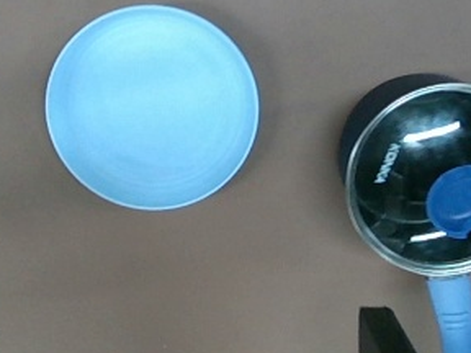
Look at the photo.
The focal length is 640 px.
How wide should I open the fingers to get around the blue plate? (Unit: meters) Answer: I'd estimate 0.198 m.
What depth would a depth sensor at the camera report for the blue plate? (Unit: meters) Answer: I'd estimate 0.613 m.
